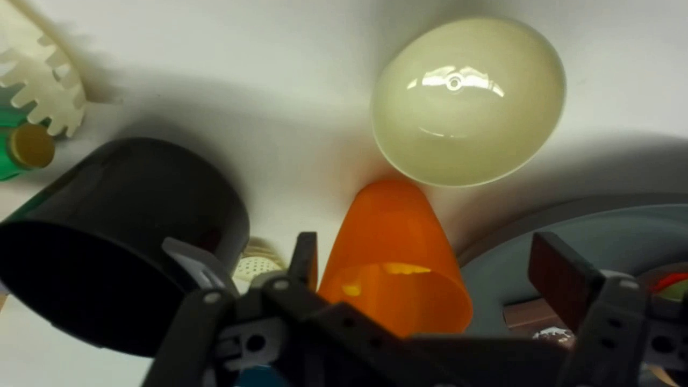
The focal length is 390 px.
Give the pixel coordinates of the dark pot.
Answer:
(148,188)

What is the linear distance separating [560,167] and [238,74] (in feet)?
0.622

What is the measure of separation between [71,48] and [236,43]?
91mm

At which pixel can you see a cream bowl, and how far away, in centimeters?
[467,102], 19.1 centimeters

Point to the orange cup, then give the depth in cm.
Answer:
(395, 231), 20.2 cm

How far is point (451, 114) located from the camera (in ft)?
0.642

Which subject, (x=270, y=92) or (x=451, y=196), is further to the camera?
(x=451, y=196)

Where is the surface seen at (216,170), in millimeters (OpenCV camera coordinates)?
(-77, -15, 233)

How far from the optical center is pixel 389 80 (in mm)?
177

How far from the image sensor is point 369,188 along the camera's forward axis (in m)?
0.244

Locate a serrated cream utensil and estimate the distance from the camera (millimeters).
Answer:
(42, 70), 209 millimeters

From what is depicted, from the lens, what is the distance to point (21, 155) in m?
0.216

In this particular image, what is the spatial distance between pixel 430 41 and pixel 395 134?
0.047 meters

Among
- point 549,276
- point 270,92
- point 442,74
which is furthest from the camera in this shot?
point 270,92

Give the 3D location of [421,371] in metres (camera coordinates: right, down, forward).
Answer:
(0.014, 0.033, 0.074)

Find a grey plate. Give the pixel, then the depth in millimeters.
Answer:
(487, 287), 289 millimeters

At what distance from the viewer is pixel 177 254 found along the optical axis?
0.578ft

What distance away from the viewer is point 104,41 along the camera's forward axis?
206 millimetres

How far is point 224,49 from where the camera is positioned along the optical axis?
0.203 meters

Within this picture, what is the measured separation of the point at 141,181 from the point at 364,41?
0.132 meters

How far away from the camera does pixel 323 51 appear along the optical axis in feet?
0.654
